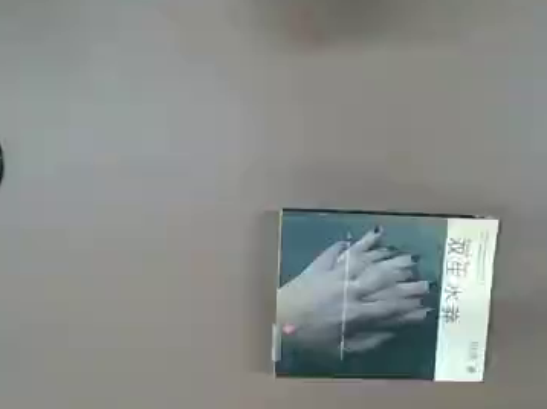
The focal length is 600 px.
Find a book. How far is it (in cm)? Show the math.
Pixel: (387, 295)
Endpoints: (277, 291), (489, 302)
Apparent size = √((489 - 277)² + (302 - 291)²) = 212 px
Physical size ≈ 20.9 cm
Depth = focal length × physical size / apparent size = 600 × 20.9 / 212 = 59.2 cm
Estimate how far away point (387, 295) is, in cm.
57.7
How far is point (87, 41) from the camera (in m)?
0.565
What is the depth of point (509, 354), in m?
0.608
